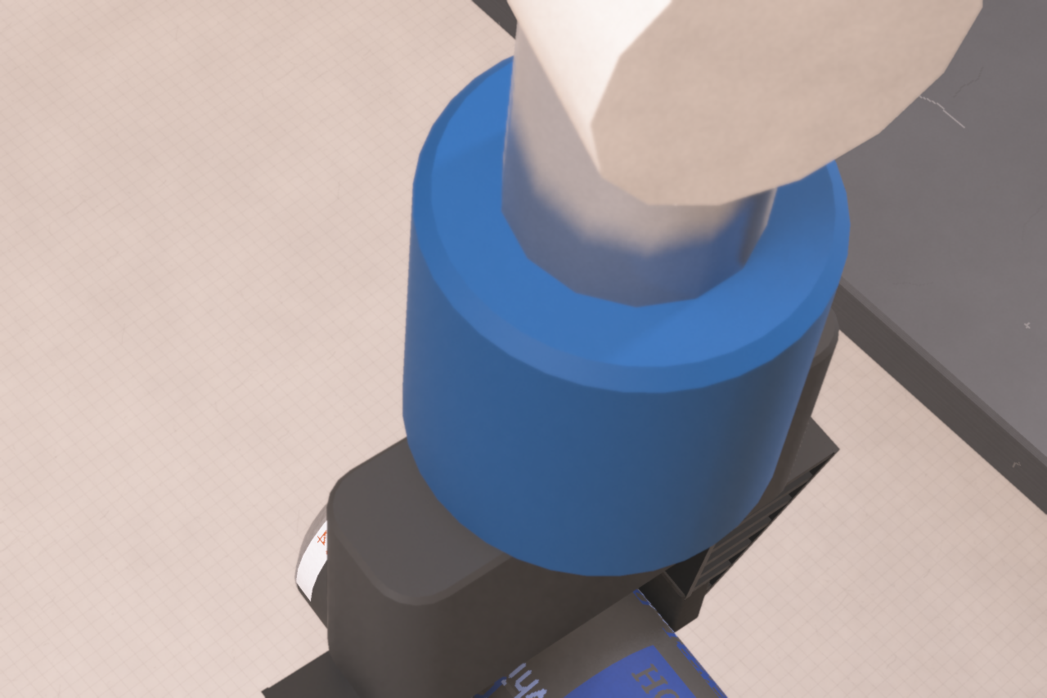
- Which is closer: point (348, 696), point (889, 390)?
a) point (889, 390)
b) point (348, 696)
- b)
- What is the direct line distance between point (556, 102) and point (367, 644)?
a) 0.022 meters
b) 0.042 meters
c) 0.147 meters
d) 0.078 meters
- c)
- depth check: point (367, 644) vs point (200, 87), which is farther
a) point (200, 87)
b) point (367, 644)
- a)
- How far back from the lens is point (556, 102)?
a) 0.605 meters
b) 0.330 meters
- b)
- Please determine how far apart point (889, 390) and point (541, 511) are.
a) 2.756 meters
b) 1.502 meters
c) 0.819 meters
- b)
